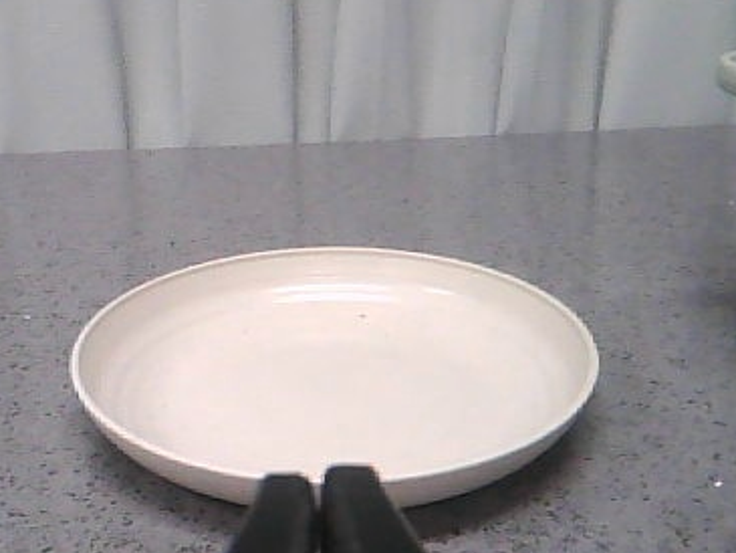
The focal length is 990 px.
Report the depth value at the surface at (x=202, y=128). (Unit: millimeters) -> 772
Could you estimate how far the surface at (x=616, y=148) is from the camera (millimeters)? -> 769
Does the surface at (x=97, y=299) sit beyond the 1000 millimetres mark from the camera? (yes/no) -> No.
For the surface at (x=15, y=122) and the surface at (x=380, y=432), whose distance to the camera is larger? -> surface at (x=15, y=122)
